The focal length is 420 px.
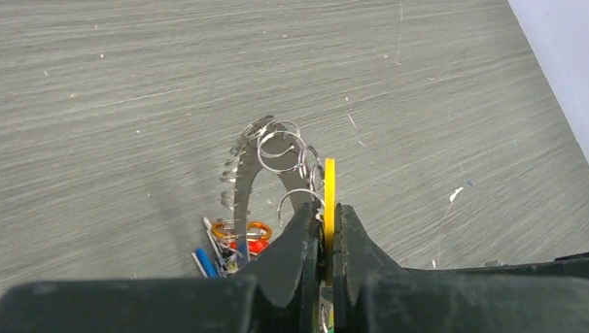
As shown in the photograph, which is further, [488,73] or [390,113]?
[488,73]

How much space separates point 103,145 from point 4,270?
0.345ft

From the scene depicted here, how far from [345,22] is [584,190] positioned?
1.367 ft

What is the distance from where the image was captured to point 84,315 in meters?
0.034

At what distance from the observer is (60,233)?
0.306m

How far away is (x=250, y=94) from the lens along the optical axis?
1.307 feet

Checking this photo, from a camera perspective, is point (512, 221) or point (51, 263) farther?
point (512, 221)

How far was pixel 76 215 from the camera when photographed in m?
0.313

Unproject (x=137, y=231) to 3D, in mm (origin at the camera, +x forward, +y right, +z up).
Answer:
(325, -117, -49)

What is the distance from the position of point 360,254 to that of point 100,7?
36.1 centimetres

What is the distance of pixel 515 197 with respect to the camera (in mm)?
500

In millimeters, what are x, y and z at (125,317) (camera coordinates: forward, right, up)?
(34, -13, -12)

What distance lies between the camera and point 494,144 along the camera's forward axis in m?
0.513

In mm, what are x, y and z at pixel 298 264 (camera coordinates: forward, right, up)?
(93, 1, -22)

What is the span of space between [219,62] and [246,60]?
1.06 inches

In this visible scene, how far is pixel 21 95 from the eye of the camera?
1.062 feet

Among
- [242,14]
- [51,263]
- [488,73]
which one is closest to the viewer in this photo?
[51,263]

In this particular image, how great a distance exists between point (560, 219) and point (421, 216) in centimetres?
23.5

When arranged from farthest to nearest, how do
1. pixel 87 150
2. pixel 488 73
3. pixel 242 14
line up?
1. pixel 488 73
2. pixel 242 14
3. pixel 87 150

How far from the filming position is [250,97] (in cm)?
39.7

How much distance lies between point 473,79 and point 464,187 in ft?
0.527

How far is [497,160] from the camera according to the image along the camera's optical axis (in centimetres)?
50.6

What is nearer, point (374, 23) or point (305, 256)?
point (305, 256)
